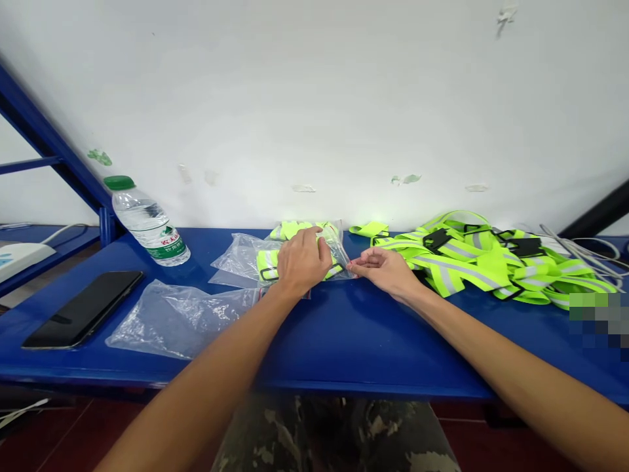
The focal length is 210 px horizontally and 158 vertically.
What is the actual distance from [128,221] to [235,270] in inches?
7.87

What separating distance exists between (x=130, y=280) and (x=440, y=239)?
0.598 meters

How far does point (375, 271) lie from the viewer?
0.306 metres

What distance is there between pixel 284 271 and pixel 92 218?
0.612 m

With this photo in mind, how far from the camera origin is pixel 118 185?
11.01 inches

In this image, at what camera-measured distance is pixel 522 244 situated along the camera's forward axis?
426mm

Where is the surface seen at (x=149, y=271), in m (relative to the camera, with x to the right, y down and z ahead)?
(-0.343, 0.098, 0.404)

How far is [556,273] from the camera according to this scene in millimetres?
343

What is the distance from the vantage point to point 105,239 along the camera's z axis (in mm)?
485

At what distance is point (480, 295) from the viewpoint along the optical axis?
14.92 inches

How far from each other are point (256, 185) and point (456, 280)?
441 millimetres

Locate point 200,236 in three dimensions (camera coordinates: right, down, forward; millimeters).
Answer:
(-320, 3, 558)

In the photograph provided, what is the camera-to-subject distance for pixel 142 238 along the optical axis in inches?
13.07

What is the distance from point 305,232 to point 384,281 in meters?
0.149

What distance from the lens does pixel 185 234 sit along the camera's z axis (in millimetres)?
549

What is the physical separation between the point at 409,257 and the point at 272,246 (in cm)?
26.5

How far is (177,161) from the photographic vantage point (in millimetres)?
420

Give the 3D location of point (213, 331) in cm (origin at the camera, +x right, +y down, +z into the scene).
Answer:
(-14.3, 17.8, 28.1)
